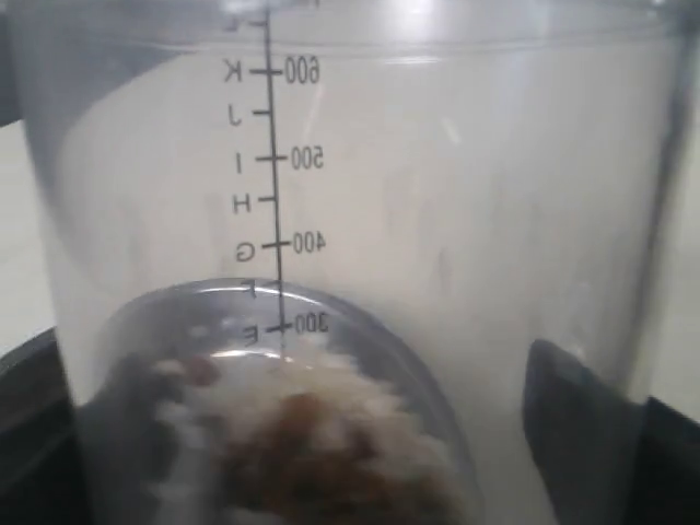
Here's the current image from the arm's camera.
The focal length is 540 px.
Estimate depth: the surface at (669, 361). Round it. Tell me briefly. Around 29 cm.
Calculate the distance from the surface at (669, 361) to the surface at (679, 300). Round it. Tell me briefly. Looks like 5 cm.
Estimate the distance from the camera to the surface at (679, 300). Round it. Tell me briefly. Around 32 cm.
